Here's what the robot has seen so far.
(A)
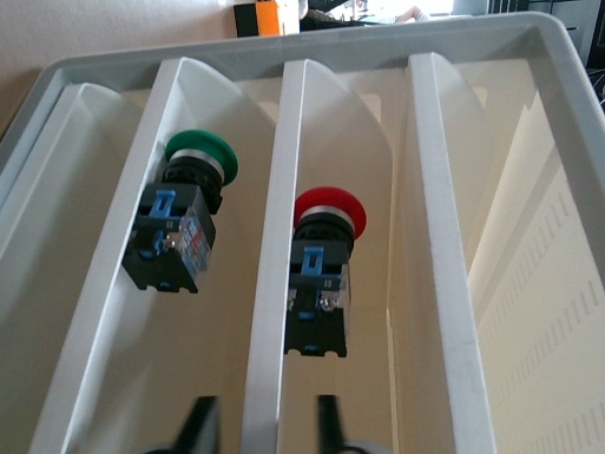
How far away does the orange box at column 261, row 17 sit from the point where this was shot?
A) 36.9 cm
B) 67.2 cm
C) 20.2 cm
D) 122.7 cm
B)
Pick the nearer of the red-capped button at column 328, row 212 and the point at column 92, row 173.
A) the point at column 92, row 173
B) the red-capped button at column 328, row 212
B)
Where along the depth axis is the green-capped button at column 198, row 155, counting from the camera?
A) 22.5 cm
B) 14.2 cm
A)
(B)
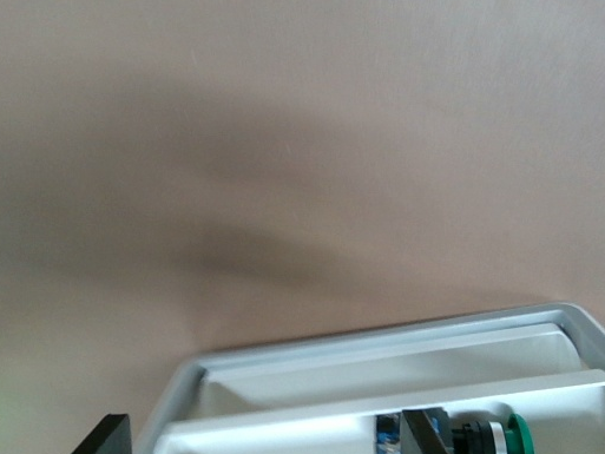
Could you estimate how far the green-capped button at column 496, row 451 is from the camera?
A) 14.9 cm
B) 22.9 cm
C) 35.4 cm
B)
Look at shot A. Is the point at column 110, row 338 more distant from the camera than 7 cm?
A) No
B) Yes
B)
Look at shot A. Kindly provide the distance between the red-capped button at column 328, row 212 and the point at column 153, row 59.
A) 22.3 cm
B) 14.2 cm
B)
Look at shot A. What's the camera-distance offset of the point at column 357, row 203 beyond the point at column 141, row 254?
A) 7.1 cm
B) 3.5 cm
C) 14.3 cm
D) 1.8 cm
B)
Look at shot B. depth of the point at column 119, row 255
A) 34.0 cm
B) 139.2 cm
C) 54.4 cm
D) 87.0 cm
A)
